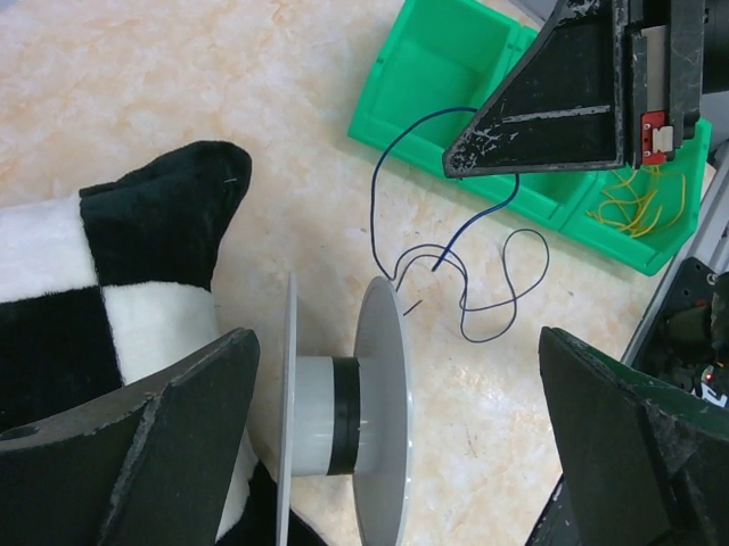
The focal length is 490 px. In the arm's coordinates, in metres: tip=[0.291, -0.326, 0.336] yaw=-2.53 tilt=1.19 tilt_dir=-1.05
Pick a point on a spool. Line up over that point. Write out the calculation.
Spool: at (347, 393)
Going straight down, the gripper lands at: (336, 387)
Offset right in the image ≈ 0.008 m
Offset up in the image ≈ -0.003 m
Image right, in the arm's axes = (cos(yaw), sin(yaw)) = (cos(-2.53), sin(-2.53)) = (-0.819, -0.574)
Image up, in the arm's axes = (-sin(yaw), cos(yaw)) = (0.574, -0.819)
Move = offset right * image right + offset up * image up = 0.008 * (-0.819, -0.574) + (-0.003) * (0.574, -0.819) = (-0.008, -0.002) m
Target = tip + move = (0.291, -0.326) + (-0.008, -0.002) = (0.283, -0.328) m
Distance to move = sqrt((-0.008)^2 + (-0.002)^2) = 0.008 m
Lined up before the move (within 0.02 m)? 0.008 < 0.02, so yes
